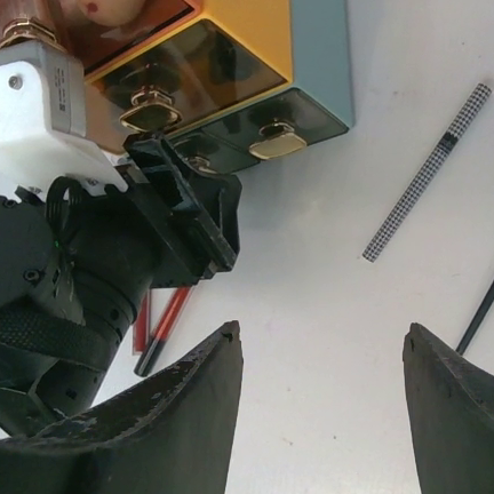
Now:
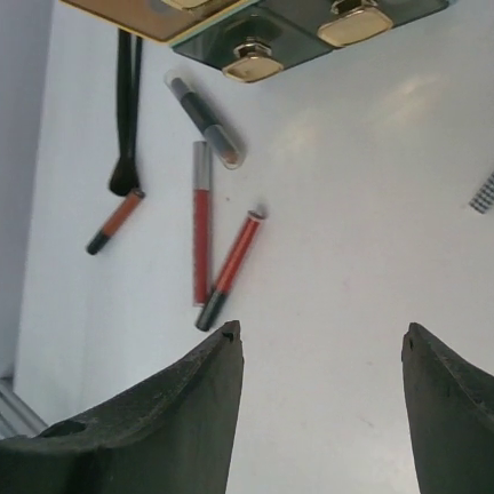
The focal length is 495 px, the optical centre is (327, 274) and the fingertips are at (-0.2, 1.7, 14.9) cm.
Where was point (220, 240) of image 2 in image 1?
[157, 299]
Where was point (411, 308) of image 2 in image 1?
[323, 340]
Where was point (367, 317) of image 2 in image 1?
[287, 351]
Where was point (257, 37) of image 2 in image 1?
[199, 152]
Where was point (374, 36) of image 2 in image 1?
[292, 152]
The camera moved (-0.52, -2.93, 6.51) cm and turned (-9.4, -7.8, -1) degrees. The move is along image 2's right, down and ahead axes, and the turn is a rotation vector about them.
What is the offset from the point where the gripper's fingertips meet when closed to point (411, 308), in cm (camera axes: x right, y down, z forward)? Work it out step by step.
Same point in image 1: (323, 340)
Lens distortion: small
Without the rotation = (323, 340) rotated by (9.4, 7.8, 1) degrees = (390, 259)
Disparity in y = 259 - 308 = -49 px
Pixels from centre = 259 - 274 = -15 px
Depth = (focal length · move down - pixels from centre · move ahead) / disparity = (495 · (-2.93) - (-15) · 6.51) / (-49) = (-1450.35 - (-97.65)) / (-49) = -1352.7 / (-49) = 27.6 cm
Right of the camera = (x - centre x) · depth / focal length = (411 - 327) · 27.6 / 495 = 4.7 cm
Down from the camera = (y - centre y) · depth / focal length = (308 - 274) · 27.6 / 495 = 1.9 cm
Offset = (right, down, depth) - fingertips = (4.7, 1.9, 27.6) - (-0.2, 1.7, 14.9) = (4.9, 0.2, 12.7) cm
Would the fingertips close on that exact spot? no
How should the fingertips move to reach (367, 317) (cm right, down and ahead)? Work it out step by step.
Same point in image 1: (287, 351)
Lens distortion: small
Without the rotation = (287, 351) rotated by (9.4, 7.8, 1) degrees = (354, 269)
Disparity in y = 269 - 317 = -48 px
Pixels from centre = 269 - 274 = -5 px
Depth = (focal length · move down - pixels from centre · move ahead) / disparity = (495 · (-2.93) - (-5) · 6.51) / (-48) = (-1450.35 - (-32.55)) / (-48) = -1417.8 / (-48) = 29.5 cm
Right of the camera = (x - centre x) · depth / focal length = (367 - 327) · 29.5 / 495 = 2.4 cm
Down from the camera = (y - centre y) · depth / focal length = (317 - 274) · 29.5 / 495 = 2.6 cm
Offset = (right, down, depth) - fingertips = (2.4, 2.6, 29.5) - (-0.2, 1.7, 14.9) = (2.6, 0.9, 14.6) cm
Would the fingertips close on that exact spot? no
